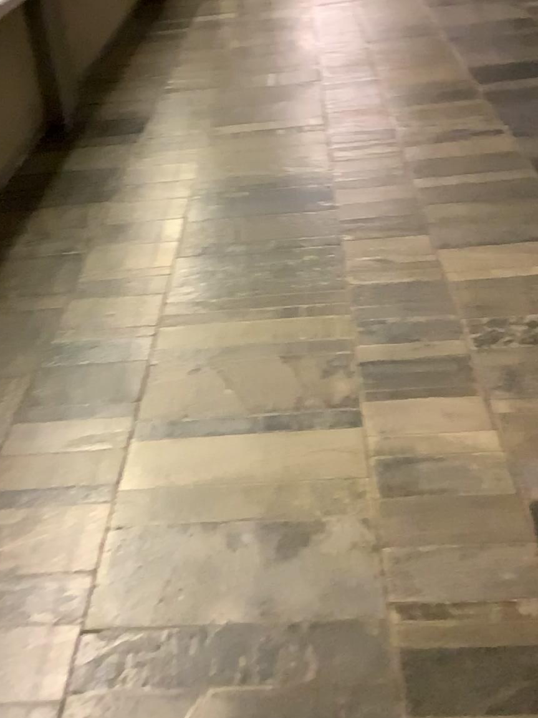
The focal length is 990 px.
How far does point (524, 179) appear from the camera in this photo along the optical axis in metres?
3.80

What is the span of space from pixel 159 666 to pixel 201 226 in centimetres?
212

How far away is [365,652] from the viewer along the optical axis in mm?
1838

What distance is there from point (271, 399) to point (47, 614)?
2.81ft

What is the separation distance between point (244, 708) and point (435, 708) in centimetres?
32

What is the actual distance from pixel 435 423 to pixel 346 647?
29.4 inches

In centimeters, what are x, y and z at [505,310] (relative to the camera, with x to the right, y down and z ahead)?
(68, -14, 290)

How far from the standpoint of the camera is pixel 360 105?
4.83 m

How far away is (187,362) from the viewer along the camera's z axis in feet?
9.21

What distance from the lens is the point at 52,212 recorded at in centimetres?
398

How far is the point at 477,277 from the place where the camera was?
3100 mm

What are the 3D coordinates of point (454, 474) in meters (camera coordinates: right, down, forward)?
(0.41, 0.25, 2.27)

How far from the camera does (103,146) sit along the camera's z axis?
4.67 meters

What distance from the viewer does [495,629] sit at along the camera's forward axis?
1859 mm

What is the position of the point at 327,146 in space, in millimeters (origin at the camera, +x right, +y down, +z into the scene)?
(263, -938, 4340)

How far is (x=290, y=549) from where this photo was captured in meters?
2.09

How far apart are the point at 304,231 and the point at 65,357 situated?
1.08 metres
